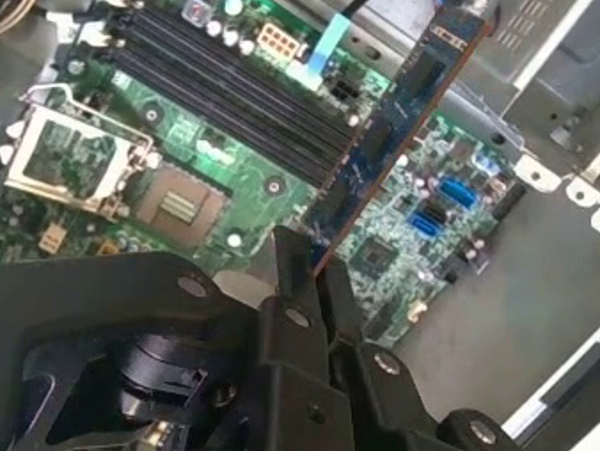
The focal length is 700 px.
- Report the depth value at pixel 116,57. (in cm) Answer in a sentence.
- Pixel 116,57 is at a depth of 35.3 centimeters.
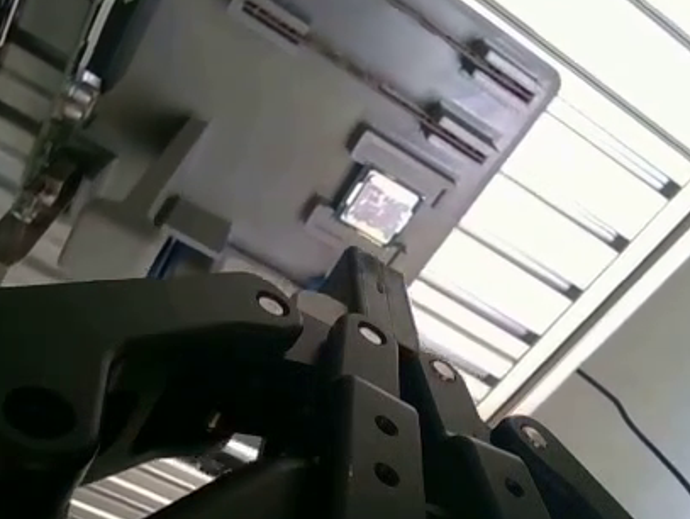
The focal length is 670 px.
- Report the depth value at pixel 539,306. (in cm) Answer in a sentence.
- Pixel 539,306 is at a depth of 41.0 centimeters.
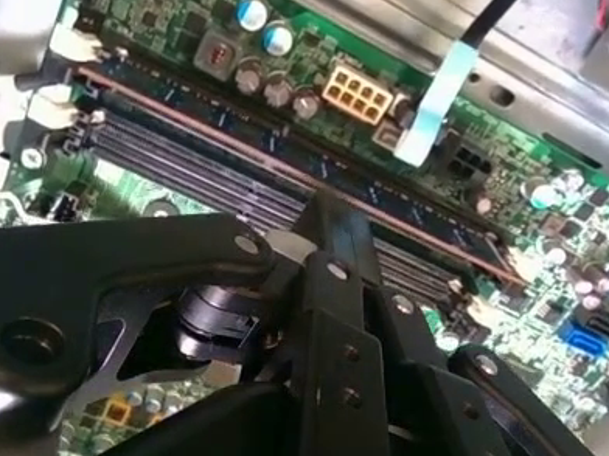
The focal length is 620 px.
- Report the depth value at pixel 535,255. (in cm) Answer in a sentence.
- Pixel 535,255 is at a depth of 21.4 centimeters.
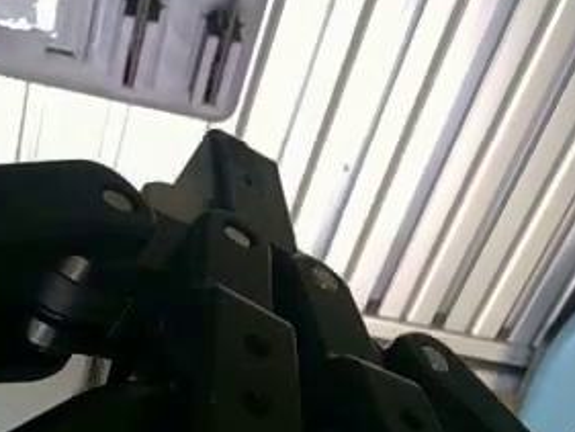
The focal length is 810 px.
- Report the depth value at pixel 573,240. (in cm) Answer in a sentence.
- Pixel 573,240 is at a depth of 44.1 centimeters.
